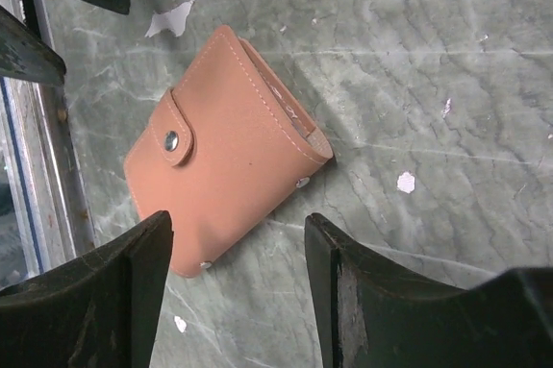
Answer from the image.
How far is it from the fingertips to the brown cover at x=248, y=144?
a) 29mm b) 19mm
=> a
Forward distance along the tool axis, fingertips to the shiny metal snap at x=171, y=139?
a) 10mm b) 42mm c) 21mm d) 88mm
=> b
How far left or right of the fingertips is the shiny metal snap at x=171, y=139?
a) right by 35mm b) left by 35mm
=> b
